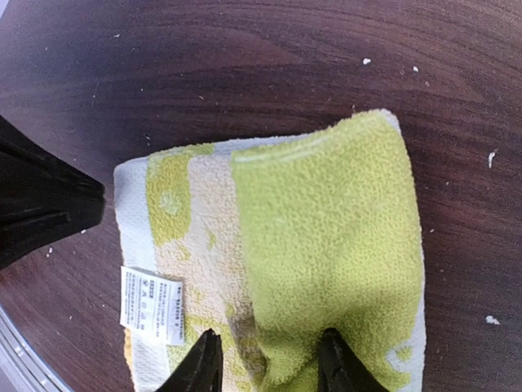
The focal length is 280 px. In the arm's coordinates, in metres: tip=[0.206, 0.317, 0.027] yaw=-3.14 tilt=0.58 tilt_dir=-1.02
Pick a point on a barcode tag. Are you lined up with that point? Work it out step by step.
Barcode tag: pixel (151, 298)
Spot straight below the gripper: (269, 342)
Error right in the picture ≈ -0.054 m
Error up in the picture ≈ 0.010 m
Picture right, in the arm's axes = (cos(yaw), sin(yaw)) = (cos(-3.14), sin(-3.14)) = (-1.000, -0.002)
Picture up, in the arm's axes = (-sin(yaw), cos(yaw)) = (0.002, -1.000)
Move = error right × picture right + error up × picture up = -0.054 × (-1.000, -0.002) + 0.010 × (0.002, -1.000) = (0.054, -0.010) m
Target = tip + move = (0.206, 0.317) + (0.054, -0.010) = (0.260, 0.307) m
Distance to move = √(0.054² + (-0.010)²) = 0.055 m
Lined up (within 0.02 m)? 0.055 ≥ 0.02, so no
